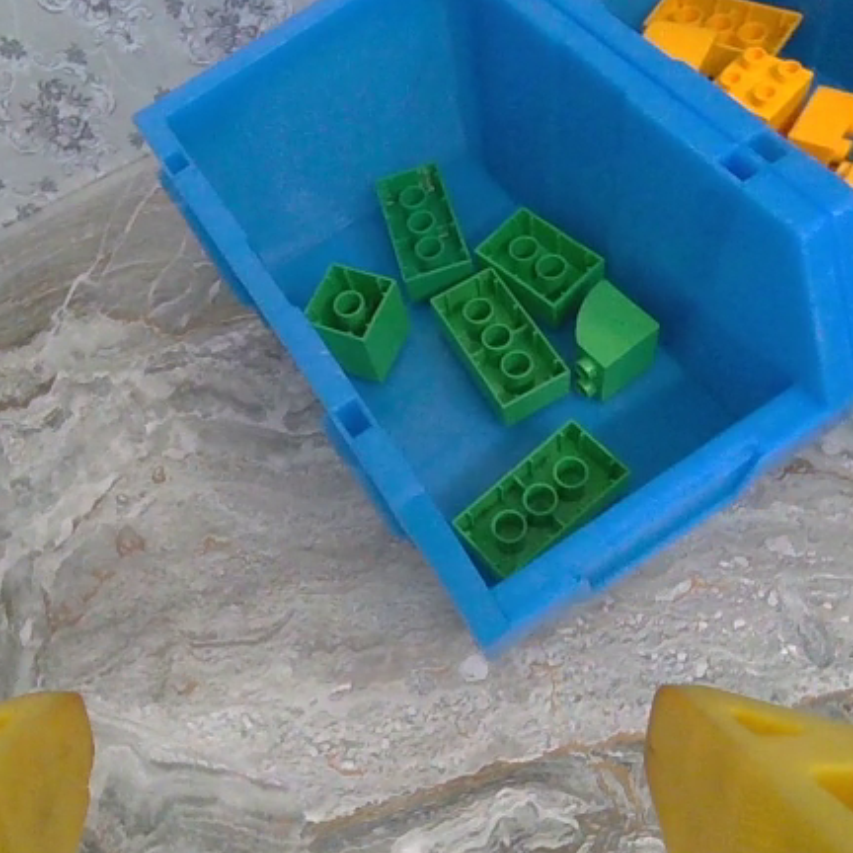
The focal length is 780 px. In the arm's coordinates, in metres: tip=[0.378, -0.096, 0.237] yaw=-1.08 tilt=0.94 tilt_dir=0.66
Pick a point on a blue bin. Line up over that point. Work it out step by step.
Blue bin: pixel (512, 76)
Where the gripper would land: (501, 801)
Error right in the image ≈ 0.033 m
Error up in the image ≈ 0.268 m
Image right, in the arm's axes = (cos(yaw), sin(yaw)) = (cos(-1.08), sin(-1.08)) = (0.471, -0.882)
Image up, in the arm's axes = (-sin(yaw), cos(yaw)) = (0.882, 0.471)
Move = error right · image right + error up · image up = 0.033 · (0.471, -0.882) + 0.268 · (0.882, 0.471) = (0.252, 0.097) m
Goal = tip + move = (0.378, -0.096) + (0.252, 0.097) = (0.630, 0.001) m
Distance to move = √(0.252² + 0.097²) = 0.270 m
Already lined up (within 0.02 m)? 0.270 ≥ 0.02, so no
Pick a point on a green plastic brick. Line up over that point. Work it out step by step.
Green plastic brick: pixel (512, 360)
Where the gripper would land: (501, 801)
Error right in the image ≈ 0.021 m
Error up in the image ≈ 0.168 m
Image right, in the arm's axes = (cos(yaw), sin(yaw)) = (cos(-1.08), sin(-1.08)) = (0.471, -0.882)
Image up, in the arm's axes = (-sin(yaw), cos(yaw)) = (0.882, 0.471)
Move = error right · image right + error up · image up = 0.021 · (0.471, -0.882) + 0.168 · (0.882, 0.471) = (0.158, 0.061) m
Goal = tip + move = (0.378, -0.096) + (0.158, 0.061) = (0.536, -0.035) m
Distance to move = √(0.158² + 0.061²) = 0.169 m
Already lined up (within 0.02 m)? 0.169 ≥ 0.02, so no
